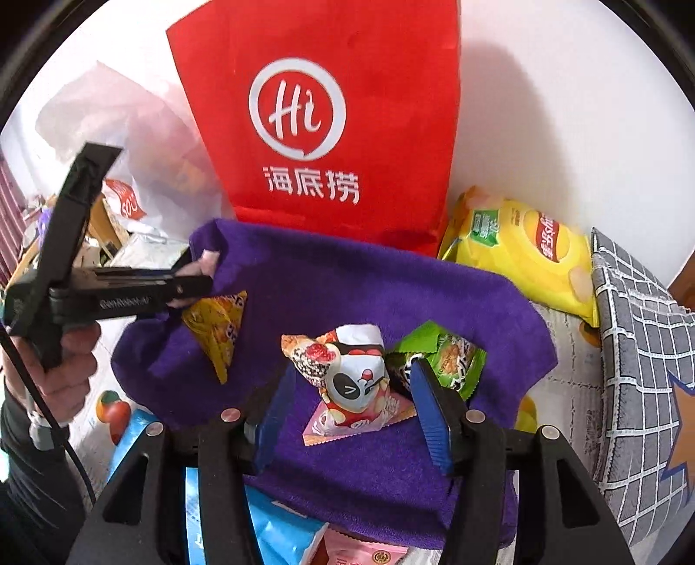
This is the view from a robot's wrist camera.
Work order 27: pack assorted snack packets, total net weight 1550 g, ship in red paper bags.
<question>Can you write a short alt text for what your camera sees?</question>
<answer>Robot grippers over snacks on a cloth</answer>
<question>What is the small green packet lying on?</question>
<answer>The purple cloth</answer>
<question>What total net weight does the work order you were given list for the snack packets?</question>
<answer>The work order lists a total net weight of 1550 g.</answer>
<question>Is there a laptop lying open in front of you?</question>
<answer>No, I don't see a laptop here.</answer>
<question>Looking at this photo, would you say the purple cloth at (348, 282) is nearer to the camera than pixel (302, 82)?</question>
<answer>no</answer>
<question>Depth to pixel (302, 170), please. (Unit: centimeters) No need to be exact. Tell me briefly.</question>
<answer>20 cm, roughly.</answer>
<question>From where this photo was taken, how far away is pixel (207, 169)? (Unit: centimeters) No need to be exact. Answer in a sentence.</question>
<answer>I'd say 26 cm.</answer>
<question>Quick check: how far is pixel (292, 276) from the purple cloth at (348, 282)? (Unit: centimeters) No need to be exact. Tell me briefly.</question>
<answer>Somewhere around 6 cm.</answer>
